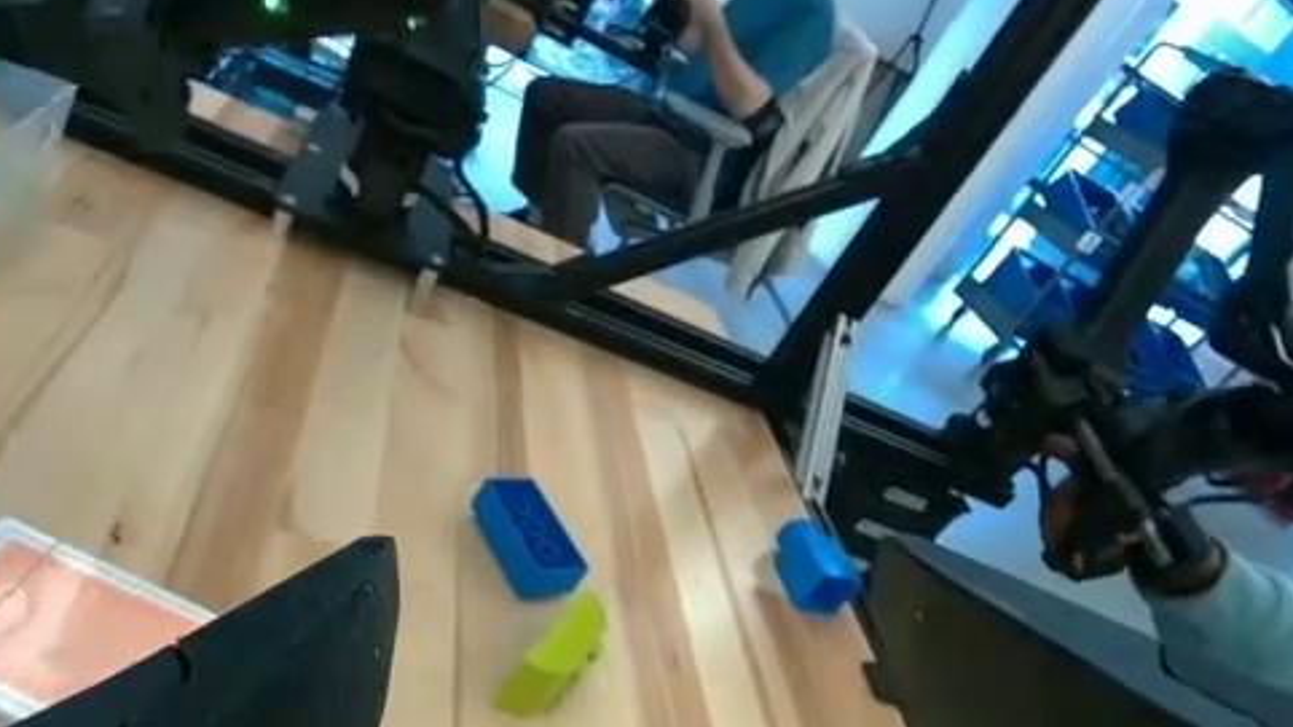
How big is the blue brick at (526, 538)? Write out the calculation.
Physical span ≈ 7.0 cm
Edges: (491, 481), (560, 593)
Apparent span = √((560 - 491)² + (593 - 481)²) = 132 px
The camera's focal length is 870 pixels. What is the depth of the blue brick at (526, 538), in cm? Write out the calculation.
Distance = focal length · physical span / apparent span = 870 · 7.0 / 132 = 46.1 cm
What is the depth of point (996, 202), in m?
4.244
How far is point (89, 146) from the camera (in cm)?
56.9
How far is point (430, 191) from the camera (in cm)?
62.4
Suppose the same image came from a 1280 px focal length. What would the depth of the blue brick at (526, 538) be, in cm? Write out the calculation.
Distance = focal length · physical span / apparent span = 1280 · 7.0 / 132 = 67.9 cm
